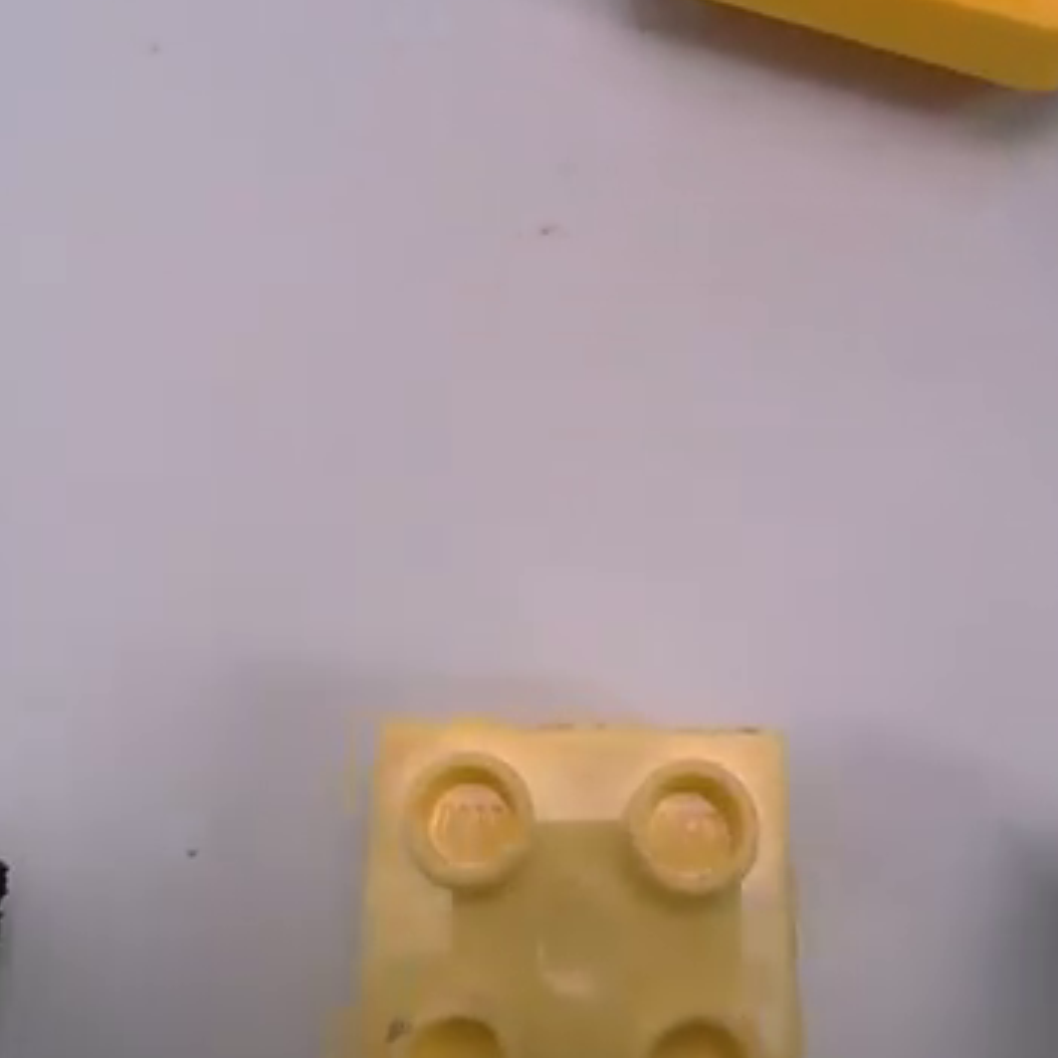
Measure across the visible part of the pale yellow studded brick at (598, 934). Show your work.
True span ≈ 3.2 cm
Edges: (363, 934), (794, 934)
Span in the image = 794 - 363 = 431 px
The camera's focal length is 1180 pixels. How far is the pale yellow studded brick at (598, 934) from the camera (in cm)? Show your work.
Distance = focal length · true span / span in the image = 1180 · 3.2 / 431 = 8.8 cm
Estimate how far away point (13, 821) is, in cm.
10.9
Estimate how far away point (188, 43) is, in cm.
14.6
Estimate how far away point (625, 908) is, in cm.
8.7
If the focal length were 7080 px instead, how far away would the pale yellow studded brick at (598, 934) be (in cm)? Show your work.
Distance = focal length · true span / span in the image = 7080 · 3.2 / 431 = 52.6 cm
